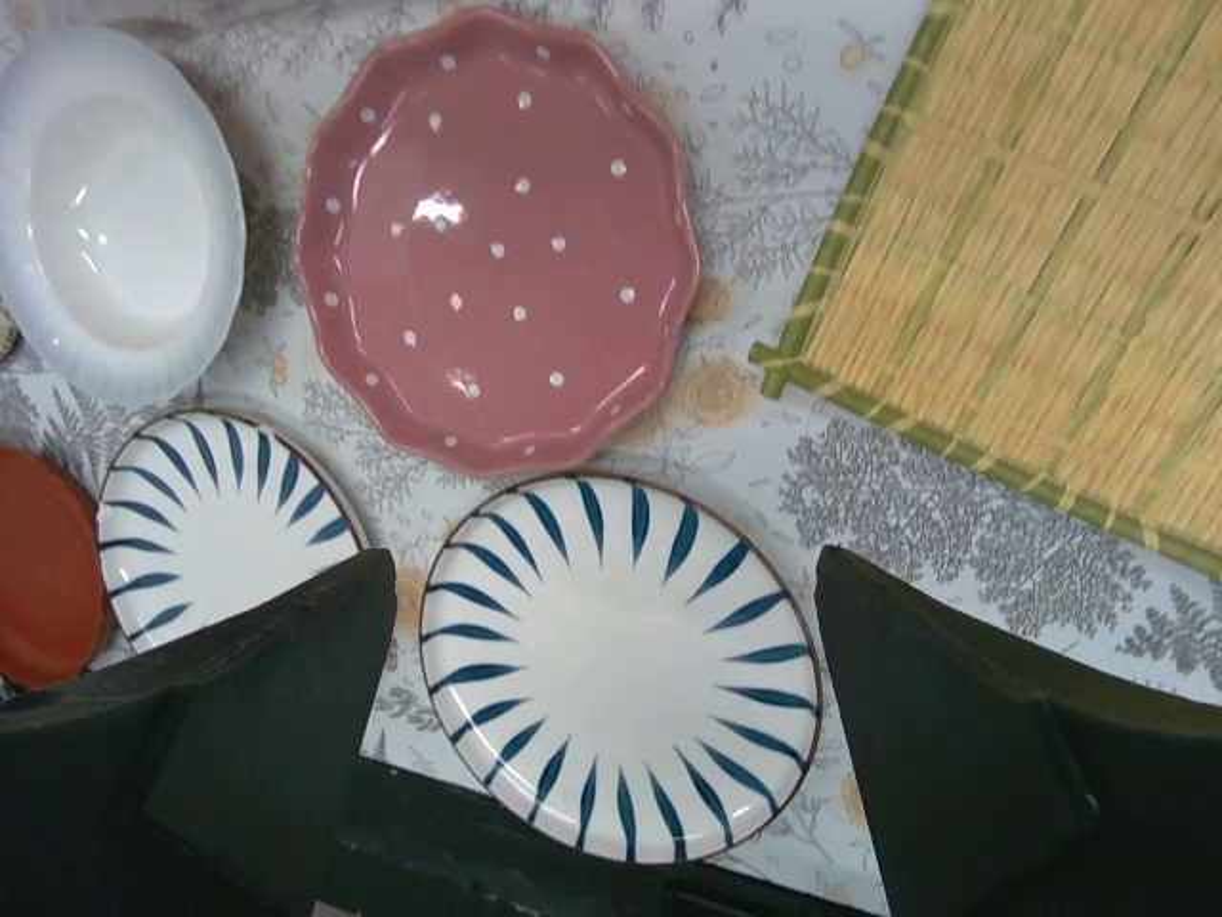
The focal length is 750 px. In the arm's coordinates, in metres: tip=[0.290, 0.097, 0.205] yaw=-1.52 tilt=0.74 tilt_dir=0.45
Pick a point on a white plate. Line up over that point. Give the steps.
White plate: pixel (121, 214)
Where the gripper would land: (759, 428)
Gap right in the image: about -0.340 m
Gap up in the image: about 0.101 m
Image right, in the arm's axes = (cos(yaw), sin(yaw)) = (cos(-1.52), sin(-1.52)) = (0.051, -0.999)
Image up, in the arm's axes = (-sin(yaw), cos(yaw)) = (0.999, 0.051)
Move = gap right * image right + gap up * image up = -0.340 * (0.051, -0.999) + 0.101 * (0.999, 0.051) = (0.084, 0.345) m
Goal = tip + move = (0.290, 0.097) + (0.084, 0.345) = (0.374, 0.442) m
Distance to move = sqrt(0.084^2 + 0.345^2) = 0.355 m
Lined up already (within 0.02 m)? 0.355 >= 0.02, so no
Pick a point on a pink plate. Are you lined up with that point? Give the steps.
Pink plate: pixel (499, 262)
Where the gripper would land: (759, 428)
Gap right in the image: about -0.117 m
Gap up in the image: about 0.071 m
Image right, in the arm's axes = (cos(yaw), sin(yaw)) = (cos(-1.52), sin(-1.52)) = (0.051, -0.999)
Image up, in the arm's axes = (-sin(yaw), cos(yaw)) = (0.999, 0.051)
Move = gap right * image right + gap up * image up = -0.117 * (0.051, -0.999) + 0.071 * (0.999, 0.051) = (0.065, 0.121) m
Goal = tip + move = (0.290, 0.097) + (0.065, 0.121) = (0.355, 0.218) m
Distance to move = sqrt(0.065^2 + 0.121^2) = 0.137 m
Lined up (within 0.02 m)? 0.137 >= 0.02, so no
